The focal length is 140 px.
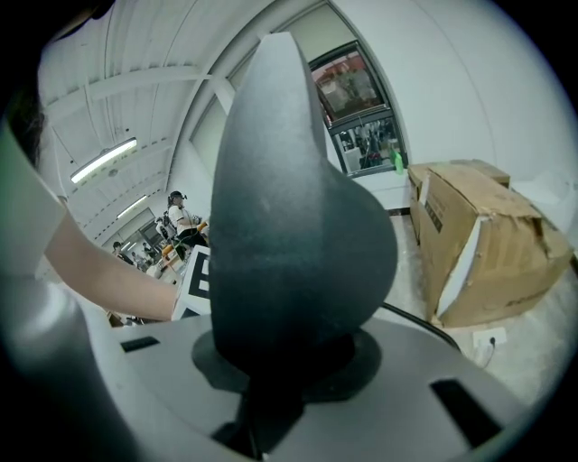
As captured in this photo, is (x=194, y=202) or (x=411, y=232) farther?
(x=194, y=202)

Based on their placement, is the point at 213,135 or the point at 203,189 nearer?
the point at 213,135

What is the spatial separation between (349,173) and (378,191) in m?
0.477

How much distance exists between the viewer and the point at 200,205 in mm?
3303

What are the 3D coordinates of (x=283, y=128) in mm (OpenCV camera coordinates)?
(-3, -51, 58)

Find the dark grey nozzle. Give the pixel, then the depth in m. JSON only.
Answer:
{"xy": [294, 226], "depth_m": 0.058}

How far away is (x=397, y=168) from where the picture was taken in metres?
1.063

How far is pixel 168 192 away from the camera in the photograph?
13.629 ft

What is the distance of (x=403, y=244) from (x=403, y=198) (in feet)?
1.683

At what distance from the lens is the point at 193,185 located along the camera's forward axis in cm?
294.1

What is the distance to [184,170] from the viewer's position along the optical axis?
2785mm

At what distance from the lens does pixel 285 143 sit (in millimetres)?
58

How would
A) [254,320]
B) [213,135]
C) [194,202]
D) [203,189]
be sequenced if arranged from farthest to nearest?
[194,202]
[203,189]
[213,135]
[254,320]

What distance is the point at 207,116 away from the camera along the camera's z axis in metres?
1.760

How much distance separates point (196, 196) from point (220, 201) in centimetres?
409.4

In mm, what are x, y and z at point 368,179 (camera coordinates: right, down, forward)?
(892, -601, 1354)

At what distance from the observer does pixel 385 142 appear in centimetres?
112.2

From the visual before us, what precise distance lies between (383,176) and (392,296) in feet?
3.964
